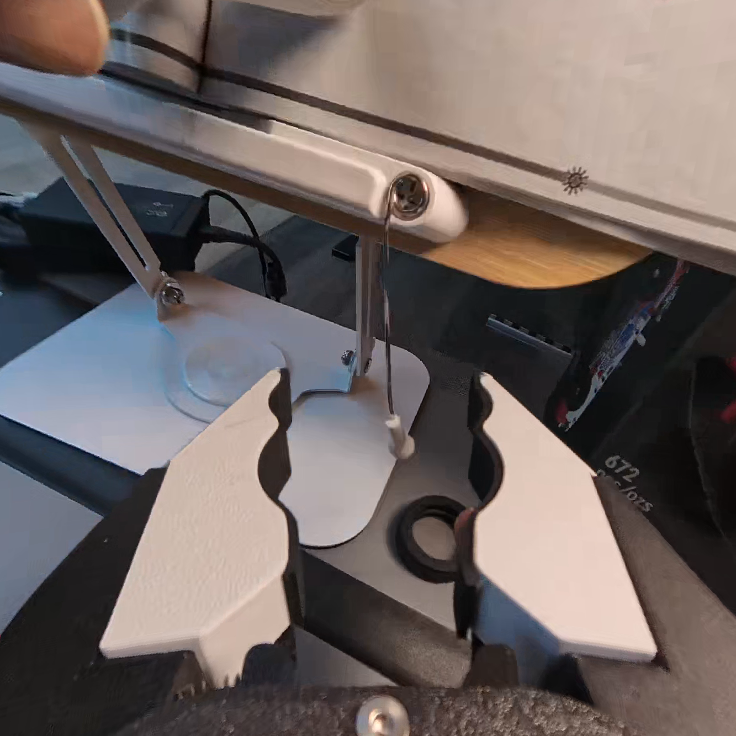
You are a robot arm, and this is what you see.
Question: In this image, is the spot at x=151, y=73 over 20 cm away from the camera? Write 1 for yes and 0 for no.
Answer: 0

